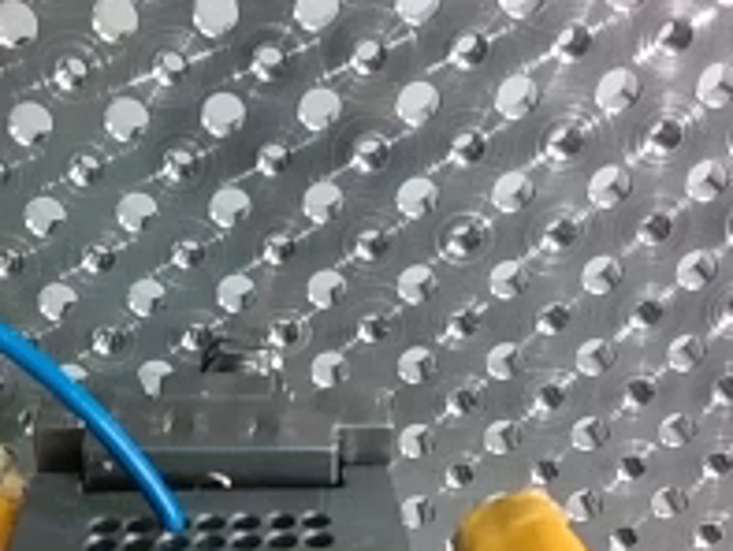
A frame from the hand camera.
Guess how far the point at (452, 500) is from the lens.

268 mm

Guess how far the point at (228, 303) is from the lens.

246 mm

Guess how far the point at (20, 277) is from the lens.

240 mm

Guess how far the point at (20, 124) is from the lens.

228 mm

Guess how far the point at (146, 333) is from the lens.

247 mm

